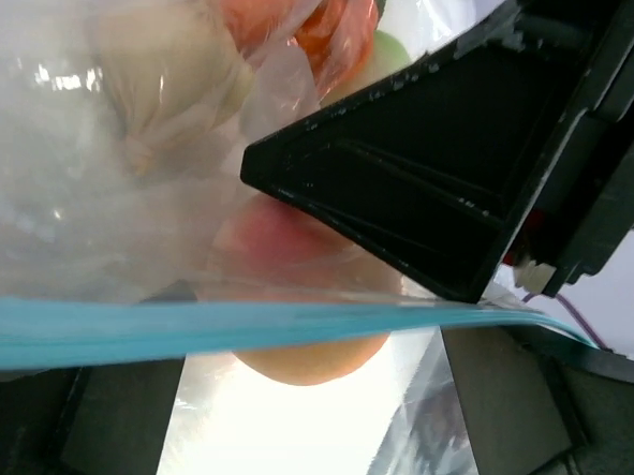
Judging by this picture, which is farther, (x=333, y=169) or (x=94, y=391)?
(x=333, y=169)

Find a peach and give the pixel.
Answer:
[306,364]

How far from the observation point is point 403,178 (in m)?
0.113

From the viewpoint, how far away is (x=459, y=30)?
45.7 cm

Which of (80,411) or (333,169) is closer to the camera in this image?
(80,411)

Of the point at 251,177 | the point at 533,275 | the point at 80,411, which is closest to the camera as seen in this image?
the point at 80,411

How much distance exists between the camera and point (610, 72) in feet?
0.261

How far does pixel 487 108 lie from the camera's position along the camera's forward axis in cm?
10.0

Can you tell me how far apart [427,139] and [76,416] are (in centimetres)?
9.9

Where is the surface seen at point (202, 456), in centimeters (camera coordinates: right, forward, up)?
(-4.8, 17.4, -9.2)

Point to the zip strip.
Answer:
(193, 329)

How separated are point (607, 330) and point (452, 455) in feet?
1.371

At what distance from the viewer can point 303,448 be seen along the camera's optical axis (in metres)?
0.233

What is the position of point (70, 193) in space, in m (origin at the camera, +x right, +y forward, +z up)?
(-0.079, 0.134, 0.014)

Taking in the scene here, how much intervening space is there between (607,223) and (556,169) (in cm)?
1.8

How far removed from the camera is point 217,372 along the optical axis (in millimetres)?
181

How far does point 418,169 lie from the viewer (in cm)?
11.1

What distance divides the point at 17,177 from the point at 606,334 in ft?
2.513

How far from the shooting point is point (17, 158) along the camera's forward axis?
4.72 inches
